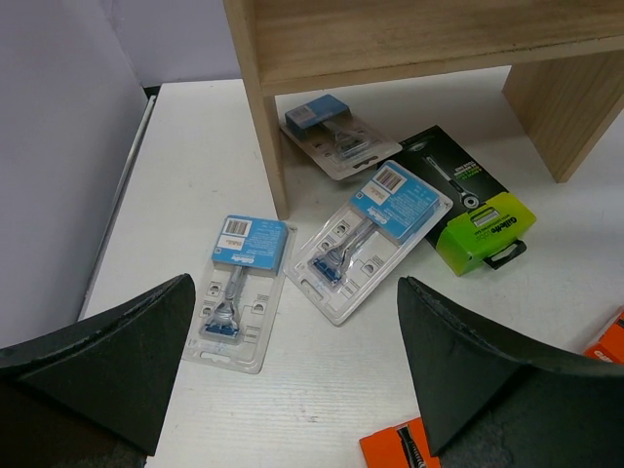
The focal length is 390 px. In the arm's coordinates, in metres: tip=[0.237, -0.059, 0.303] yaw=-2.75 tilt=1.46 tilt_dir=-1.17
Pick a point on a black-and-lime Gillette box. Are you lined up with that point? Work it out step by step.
Black-and-lime Gillette box: pixel (482, 229)
Going straight down, the gripper lands at: (325, 408)
Offset right in the image ≈ 0.181 m
Offset up in the image ≈ 0.179 m
Image right, in the arm's axes = (cos(yaw), sin(yaw)) = (cos(-2.75), sin(-2.75)) = (-0.924, -0.382)
Image up, in the arm's axes = (-sin(yaw), cos(yaw)) = (0.382, -0.924)
Move = offset right * image right + offset up * image up = 0.181 * (-0.924, -0.382) + 0.179 * (0.382, -0.924) = (-0.099, -0.235) m
Target = tip + move = (0.237, -0.059) + (-0.099, -0.235) = (0.138, -0.294) m
Distance to move = sqrt((-0.099)^2 + (-0.235)^2) = 0.255 m
Lined up (within 0.02 m)? 0.255 >= 0.02, so no
